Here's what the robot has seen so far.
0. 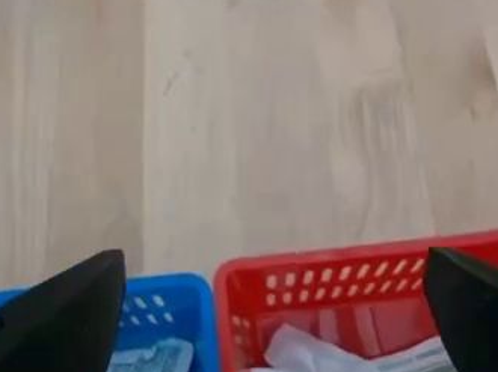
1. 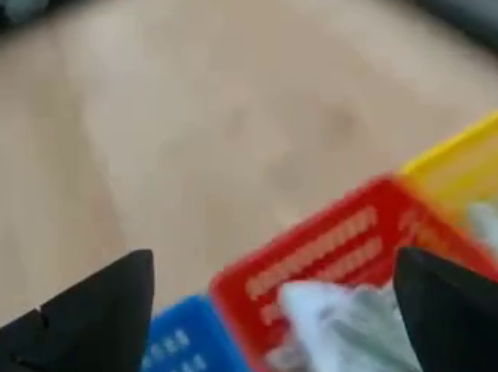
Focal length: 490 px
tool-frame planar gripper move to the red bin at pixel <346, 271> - 2.2 inches to the right, then 3.3 inches down
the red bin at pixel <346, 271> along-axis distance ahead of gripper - 5.4 inches
